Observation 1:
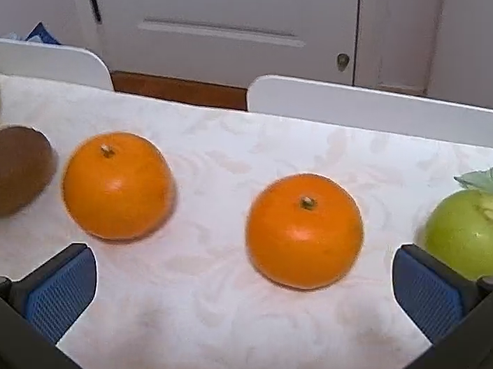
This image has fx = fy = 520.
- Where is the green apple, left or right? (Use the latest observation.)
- right
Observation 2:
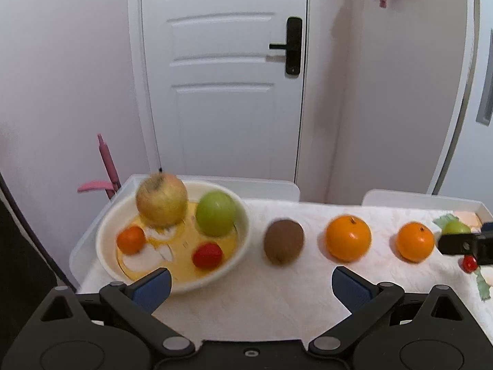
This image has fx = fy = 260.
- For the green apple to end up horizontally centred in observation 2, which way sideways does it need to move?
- left
